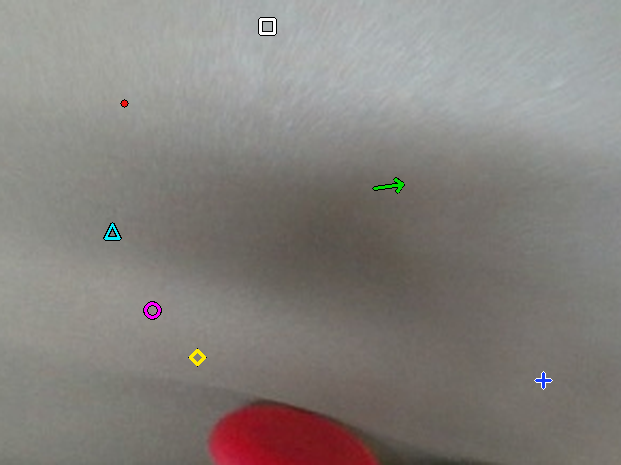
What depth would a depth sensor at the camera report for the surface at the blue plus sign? 18.6 cm.
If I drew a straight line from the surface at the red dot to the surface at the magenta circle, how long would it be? 4.8 cm.
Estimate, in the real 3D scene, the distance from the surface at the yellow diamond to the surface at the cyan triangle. 3.5 cm.
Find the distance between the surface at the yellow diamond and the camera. 19.3 cm.
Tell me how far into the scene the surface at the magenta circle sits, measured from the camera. 19.3 cm.
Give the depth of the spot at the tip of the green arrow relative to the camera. 18.4 cm.
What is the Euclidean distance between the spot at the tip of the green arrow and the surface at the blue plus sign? 5.5 cm.
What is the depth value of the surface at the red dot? 18.8 cm.
